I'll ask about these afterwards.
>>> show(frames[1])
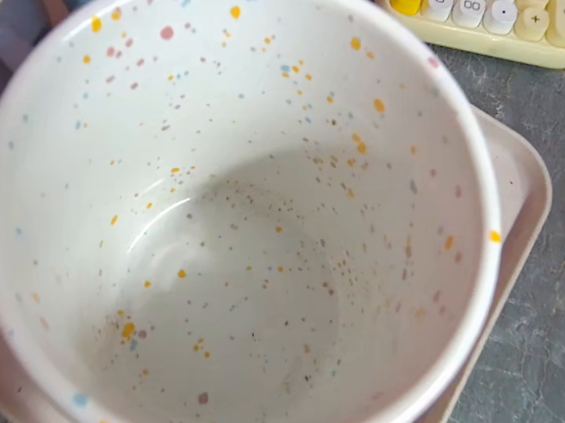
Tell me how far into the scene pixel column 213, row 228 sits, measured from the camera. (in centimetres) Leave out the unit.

14.8

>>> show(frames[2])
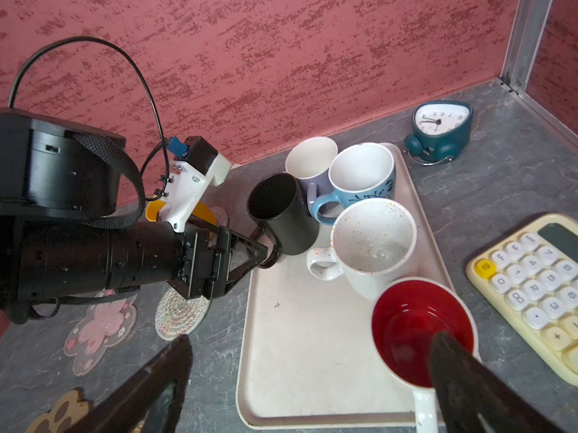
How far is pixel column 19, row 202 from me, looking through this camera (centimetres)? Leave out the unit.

16.0

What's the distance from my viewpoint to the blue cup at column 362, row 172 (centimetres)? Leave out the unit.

33.8

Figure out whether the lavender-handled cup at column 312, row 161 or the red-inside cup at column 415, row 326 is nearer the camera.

red-inside cup

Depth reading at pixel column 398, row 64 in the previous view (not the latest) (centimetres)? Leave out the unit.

10.7

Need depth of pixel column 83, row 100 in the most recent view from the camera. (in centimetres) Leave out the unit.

53.0

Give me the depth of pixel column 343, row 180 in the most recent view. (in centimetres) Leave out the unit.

33.1

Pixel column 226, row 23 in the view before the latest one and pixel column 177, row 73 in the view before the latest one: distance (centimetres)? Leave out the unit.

1.6

